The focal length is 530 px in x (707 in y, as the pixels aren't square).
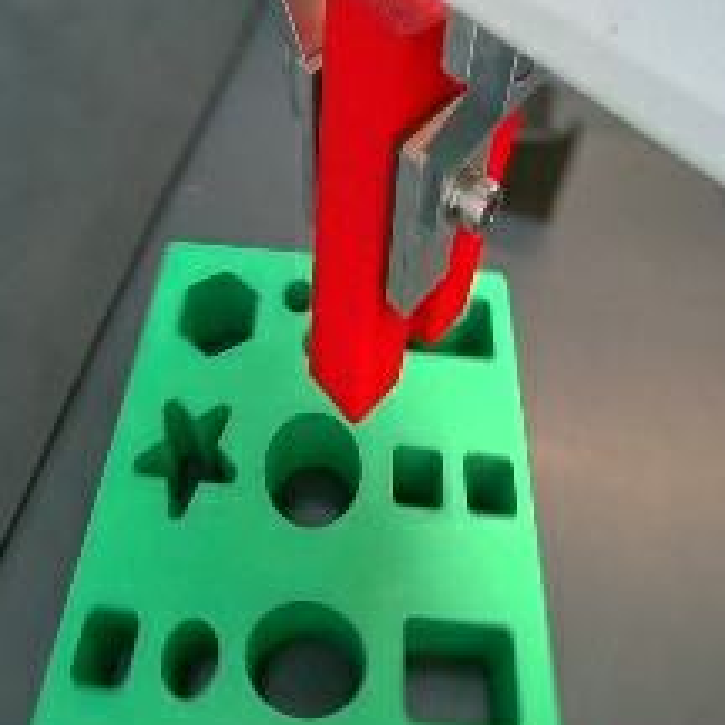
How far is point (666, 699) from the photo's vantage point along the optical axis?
0.957ft

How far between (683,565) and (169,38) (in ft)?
1.662

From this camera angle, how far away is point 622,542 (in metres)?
0.331

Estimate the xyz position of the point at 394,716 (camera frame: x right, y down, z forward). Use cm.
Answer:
(1.4, 11.7, 23.3)

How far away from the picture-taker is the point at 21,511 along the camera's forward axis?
1.025 ft

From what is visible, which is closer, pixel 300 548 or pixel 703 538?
pixel 300 548

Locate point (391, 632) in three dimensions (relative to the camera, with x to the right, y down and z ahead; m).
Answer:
(0.013, 0.095, 0.249)

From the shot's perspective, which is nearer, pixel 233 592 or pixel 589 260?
pixel 233 592

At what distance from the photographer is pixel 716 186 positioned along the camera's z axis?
1.613ft

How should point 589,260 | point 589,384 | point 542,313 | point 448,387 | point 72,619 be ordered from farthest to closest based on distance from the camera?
point 589,260
point 542,313
point 589,384
point 448,387
point 72,619

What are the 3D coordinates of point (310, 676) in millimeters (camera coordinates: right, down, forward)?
(-28, 126, 283)

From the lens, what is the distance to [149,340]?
0.315 metres

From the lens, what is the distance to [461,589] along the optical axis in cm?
26.1

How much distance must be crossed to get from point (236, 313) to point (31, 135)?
0.171 m

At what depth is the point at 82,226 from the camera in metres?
0.371

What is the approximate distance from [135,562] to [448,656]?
6.67 inches

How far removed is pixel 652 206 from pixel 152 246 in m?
0.434

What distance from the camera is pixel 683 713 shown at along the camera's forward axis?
28.9 centimetres

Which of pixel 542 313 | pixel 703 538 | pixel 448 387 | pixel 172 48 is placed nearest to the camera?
pixel 448 387

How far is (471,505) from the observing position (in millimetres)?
323

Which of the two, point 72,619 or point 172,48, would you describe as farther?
point 172,48

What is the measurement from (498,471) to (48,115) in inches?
14.12

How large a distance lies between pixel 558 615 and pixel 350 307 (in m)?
0.232
